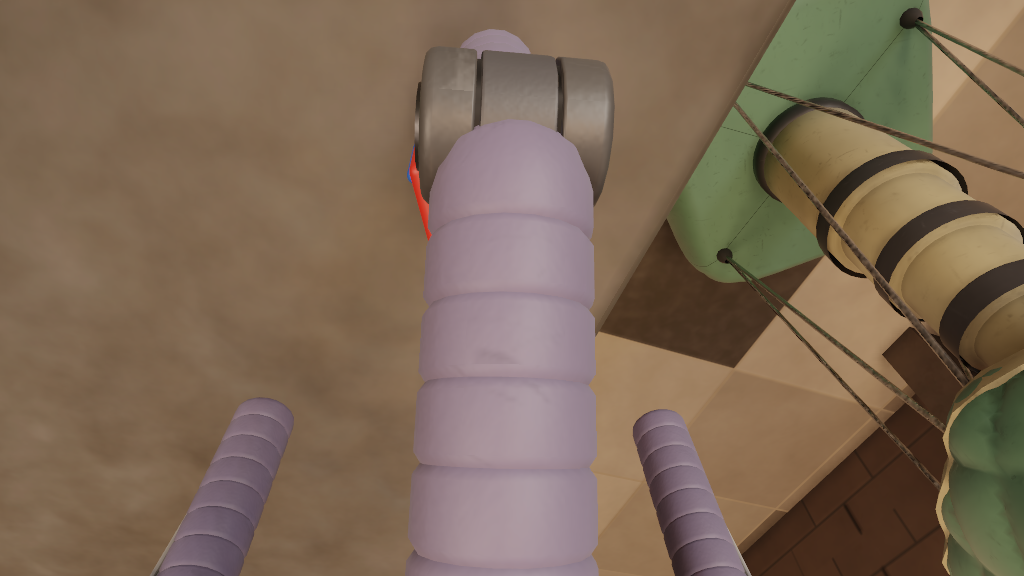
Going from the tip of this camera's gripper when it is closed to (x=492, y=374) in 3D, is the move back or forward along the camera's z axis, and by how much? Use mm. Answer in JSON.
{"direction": "back", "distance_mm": 92}

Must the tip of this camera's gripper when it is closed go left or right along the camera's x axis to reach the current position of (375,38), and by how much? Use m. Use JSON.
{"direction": "left", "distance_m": 0.040}

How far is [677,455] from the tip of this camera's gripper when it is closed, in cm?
5.6

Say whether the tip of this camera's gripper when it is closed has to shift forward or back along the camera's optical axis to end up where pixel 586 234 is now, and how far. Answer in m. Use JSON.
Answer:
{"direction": "back", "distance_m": 0.084}

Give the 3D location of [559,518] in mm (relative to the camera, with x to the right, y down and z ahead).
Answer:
(3, 15, 37)

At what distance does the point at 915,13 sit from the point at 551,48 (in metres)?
0.875

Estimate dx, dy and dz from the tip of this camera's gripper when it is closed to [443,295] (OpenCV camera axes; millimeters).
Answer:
(3, -9, -88)

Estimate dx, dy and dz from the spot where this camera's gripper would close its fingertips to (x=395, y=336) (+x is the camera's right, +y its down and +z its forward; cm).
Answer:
(-4.9, 1.4, 15.0)

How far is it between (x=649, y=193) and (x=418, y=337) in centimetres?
12.9

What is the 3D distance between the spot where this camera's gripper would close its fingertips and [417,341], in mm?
158

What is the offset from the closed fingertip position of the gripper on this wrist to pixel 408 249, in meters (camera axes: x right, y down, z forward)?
(-0.037, -0.027, 0.122)

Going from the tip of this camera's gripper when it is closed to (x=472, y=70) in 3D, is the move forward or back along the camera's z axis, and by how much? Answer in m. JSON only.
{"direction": "back", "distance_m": 0.085}

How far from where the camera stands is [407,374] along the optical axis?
0.969 feet

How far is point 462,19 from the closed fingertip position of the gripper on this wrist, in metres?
0.125

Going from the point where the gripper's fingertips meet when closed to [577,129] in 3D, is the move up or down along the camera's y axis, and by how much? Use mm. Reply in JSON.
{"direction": "up", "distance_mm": 23}

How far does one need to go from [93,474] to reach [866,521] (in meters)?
1.892

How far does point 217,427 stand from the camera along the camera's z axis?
311 mm

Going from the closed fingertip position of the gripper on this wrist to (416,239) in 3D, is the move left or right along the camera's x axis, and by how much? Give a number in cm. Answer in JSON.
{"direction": "left", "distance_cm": 3.3}

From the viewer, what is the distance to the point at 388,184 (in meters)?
0.234

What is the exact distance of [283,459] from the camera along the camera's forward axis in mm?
329
